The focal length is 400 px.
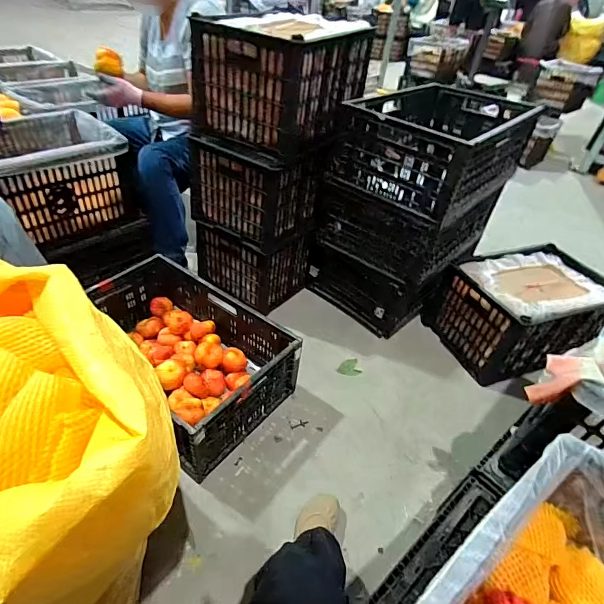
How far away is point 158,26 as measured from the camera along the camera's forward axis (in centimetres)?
155.1

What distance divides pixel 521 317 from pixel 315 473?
747 mm

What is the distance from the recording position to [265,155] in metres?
1.186

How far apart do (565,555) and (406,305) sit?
0.857 metres

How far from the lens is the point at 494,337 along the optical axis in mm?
1297

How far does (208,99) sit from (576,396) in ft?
3.848

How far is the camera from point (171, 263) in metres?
1.371

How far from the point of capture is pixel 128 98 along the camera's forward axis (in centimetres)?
143.7

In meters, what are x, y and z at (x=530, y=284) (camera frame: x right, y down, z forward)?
(0.759, -0.050, 1.390)

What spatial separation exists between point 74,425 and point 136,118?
1.738 metres

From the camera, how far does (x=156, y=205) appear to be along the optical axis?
152.7 centimetres

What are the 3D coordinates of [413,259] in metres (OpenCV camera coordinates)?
(0.347, -0.129, 1.292)

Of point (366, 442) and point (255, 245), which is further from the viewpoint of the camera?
point (255, 245)

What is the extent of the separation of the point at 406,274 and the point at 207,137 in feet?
2.530

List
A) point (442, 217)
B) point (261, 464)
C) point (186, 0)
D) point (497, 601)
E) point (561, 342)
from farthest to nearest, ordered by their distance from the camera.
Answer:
point (186, 0)
point (561, 342)
point (442, 217)
point (261, 464)
point (497, 601)

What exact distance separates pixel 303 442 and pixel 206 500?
12.09 inches

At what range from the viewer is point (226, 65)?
113.4 cm

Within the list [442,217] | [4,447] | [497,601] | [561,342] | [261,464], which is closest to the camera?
[4,447]

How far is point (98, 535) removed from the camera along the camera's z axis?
33.7 cm

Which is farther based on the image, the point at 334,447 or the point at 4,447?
the point at 334,447

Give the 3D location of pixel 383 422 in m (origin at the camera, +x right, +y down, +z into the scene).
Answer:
(0.247, 0.372, 1.200)

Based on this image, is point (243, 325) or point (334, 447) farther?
point (243, 325)

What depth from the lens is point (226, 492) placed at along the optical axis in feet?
3.167
